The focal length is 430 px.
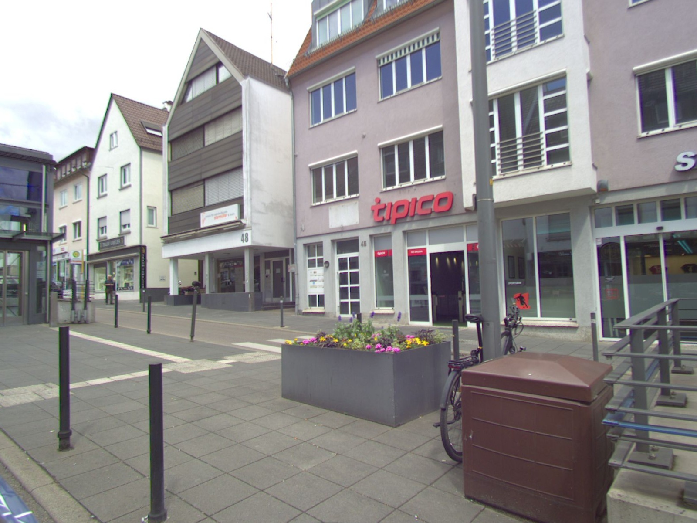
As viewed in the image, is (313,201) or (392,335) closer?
(392,335)

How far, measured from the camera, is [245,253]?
71.5ft

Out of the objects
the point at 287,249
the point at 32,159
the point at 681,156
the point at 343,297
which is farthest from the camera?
the point at 287,249

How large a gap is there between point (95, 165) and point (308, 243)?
22.2 metres

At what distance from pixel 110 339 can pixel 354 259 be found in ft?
32.6

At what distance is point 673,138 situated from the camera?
382 inches

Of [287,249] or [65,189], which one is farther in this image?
[65,189]

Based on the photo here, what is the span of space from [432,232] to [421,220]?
51 cm

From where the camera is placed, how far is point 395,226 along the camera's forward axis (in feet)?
46.6

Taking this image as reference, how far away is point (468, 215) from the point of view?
12660mm

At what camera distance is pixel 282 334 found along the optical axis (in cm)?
1224

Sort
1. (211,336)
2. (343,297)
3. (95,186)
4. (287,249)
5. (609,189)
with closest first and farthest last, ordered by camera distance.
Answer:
1. (609,189)
2. (211,336)
3. (343,297)
4. (287,249)
5. (95,186)

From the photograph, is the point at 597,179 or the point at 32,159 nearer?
the point at 597,179

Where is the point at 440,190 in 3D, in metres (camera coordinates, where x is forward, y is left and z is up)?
(13.16, -2.75, 2.07)

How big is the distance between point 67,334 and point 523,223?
1329 cm

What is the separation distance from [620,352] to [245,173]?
50.6ft

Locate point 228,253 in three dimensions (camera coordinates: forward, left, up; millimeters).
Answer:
(21460, 5991, 415)

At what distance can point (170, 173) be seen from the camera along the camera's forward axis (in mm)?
23637

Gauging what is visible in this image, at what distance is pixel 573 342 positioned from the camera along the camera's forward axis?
1065 centimetres

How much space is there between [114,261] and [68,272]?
832 centimetres

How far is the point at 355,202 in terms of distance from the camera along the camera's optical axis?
15.3 metres

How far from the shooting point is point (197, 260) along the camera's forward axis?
993 inches

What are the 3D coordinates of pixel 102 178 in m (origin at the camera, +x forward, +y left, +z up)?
(29.60, 17.15, 5.65)
